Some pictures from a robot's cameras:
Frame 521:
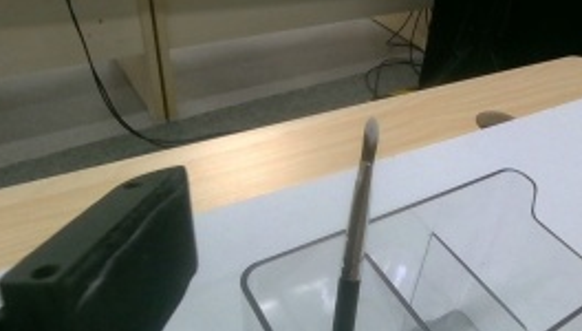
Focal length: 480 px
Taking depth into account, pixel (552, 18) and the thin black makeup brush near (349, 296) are 135 cm apart.
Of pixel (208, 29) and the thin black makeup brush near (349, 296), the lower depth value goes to the thin black makeup brush near (349, 296).
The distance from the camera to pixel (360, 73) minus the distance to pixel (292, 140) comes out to 151 cm.
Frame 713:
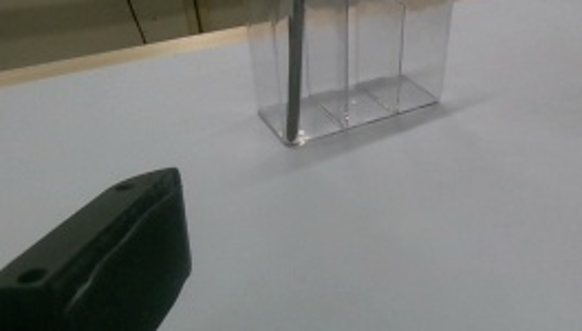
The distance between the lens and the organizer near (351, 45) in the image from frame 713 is 29 cm.
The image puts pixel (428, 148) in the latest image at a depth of 30 cm.
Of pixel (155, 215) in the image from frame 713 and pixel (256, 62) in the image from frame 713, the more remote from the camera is pixel (256, 62) in the image from frame 713.
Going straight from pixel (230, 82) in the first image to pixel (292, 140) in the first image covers 136 cm.
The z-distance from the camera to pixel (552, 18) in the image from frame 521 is 122 cm.
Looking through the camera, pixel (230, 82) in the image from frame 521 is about 173 cm away.
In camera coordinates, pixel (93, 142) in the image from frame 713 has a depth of 34 cm.
